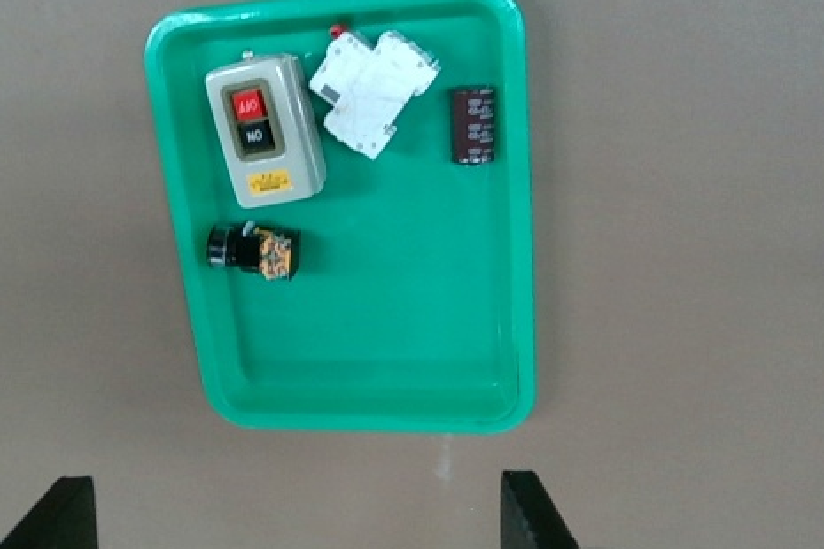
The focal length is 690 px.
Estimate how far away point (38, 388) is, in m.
0.64
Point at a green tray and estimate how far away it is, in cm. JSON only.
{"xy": [358, 362], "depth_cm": 56.1}
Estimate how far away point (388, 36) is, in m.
0.44
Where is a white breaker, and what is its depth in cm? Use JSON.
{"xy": [373, 91], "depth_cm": 45.4}
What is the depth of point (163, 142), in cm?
50.2
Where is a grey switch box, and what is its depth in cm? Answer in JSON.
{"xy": [266, 131], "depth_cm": 46.0}
